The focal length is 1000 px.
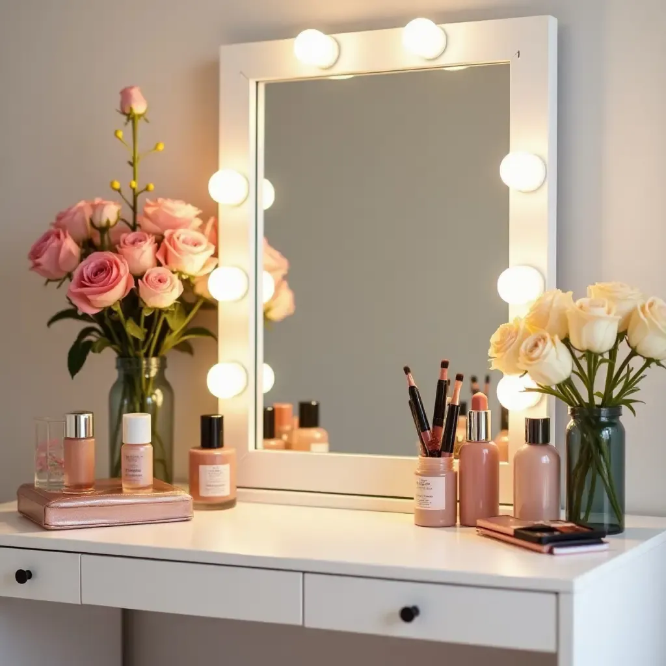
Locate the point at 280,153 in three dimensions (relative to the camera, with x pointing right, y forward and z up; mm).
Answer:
(-94, 1789, 321)

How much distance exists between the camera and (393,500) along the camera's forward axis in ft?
5.46

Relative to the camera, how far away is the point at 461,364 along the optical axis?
168 cm

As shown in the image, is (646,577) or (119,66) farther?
(119,66)

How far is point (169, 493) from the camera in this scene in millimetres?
1580

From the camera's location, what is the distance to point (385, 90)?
1716mm

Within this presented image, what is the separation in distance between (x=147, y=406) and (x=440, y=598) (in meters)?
0.71

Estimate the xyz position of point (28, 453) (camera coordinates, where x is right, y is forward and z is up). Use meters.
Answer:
(-0.62, 2.03, -0.24)

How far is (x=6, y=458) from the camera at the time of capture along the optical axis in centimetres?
204

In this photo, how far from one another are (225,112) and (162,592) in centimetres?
86

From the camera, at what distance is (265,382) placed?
180cm

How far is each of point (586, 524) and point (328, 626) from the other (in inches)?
15.9

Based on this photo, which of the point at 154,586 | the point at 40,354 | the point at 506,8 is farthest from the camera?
the point at 40,354

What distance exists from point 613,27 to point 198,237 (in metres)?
0.77

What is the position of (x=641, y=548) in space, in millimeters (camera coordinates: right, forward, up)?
(431, 1394, -301)

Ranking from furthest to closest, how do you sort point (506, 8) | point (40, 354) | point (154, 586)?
point (40, 354) → point (506, 8) → point (154, 586)

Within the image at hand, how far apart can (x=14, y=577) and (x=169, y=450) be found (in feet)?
1.25

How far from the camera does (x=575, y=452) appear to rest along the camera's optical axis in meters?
1.45

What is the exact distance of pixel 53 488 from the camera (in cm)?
162

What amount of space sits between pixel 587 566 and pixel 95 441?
106cm

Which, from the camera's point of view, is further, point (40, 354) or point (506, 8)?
point (40, 354)

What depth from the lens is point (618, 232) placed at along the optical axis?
1.61 meters
